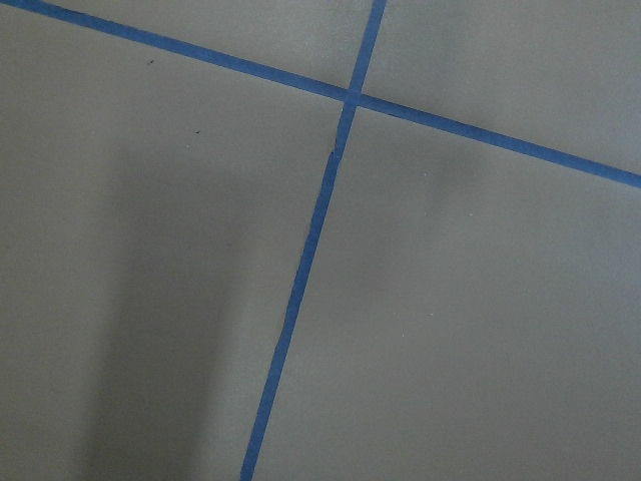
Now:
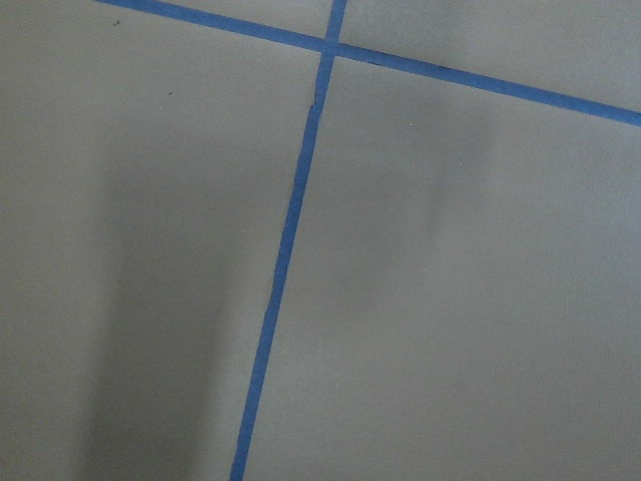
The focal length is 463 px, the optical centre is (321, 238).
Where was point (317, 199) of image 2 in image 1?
[332, 242]
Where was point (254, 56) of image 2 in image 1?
[280, 102]
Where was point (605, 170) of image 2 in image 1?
[608, 229]
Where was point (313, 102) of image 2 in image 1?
[334, 149]
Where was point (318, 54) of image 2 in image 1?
[341, 103]
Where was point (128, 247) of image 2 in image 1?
[146, 277]
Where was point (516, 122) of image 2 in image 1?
[525, 179]
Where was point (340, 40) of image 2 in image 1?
[362, 91]
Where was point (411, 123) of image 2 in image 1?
[426, 174]
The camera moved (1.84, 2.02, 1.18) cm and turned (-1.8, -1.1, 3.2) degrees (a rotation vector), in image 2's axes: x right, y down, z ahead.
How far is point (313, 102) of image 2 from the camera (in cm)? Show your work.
In image 1: (334, 149)
Lens distortion: small
Corrected for the turn = (334, 149) rotated by (1.8, 1.1, -3.2) degrees = (338, 133)
Disparity in y = 133 - 102 = 31 px
Pixels from centre = 133 - 238 = -105 px
Depth = (focal length * move down - pixels from centre * move ahead) / disparity = (463 * 2.02 - (-105) * 1.18) / 31 = (935.26 - (-123.9)) / 31 = 1059.16 / 31 = 34.2 cm
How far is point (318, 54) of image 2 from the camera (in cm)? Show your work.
In image 1: (341, 103)
Lens distortion: small
Corrected for the turn = (341, 103) rotated by (1.8, 1.1, -3.2) degrees = (342, 86)
Disparity in y = 86 - 54 = 32 px
Pixels from centre = 86 - 238 = -152 px
Depth = (focal length * move down - pixels from centre * move ahead) / disparity = (463 * 2.02 - (-152) * 1.18) / 32 = (935.26 - (-179.36)) / 32 = 1114.62 / 32 = 34.8 cm
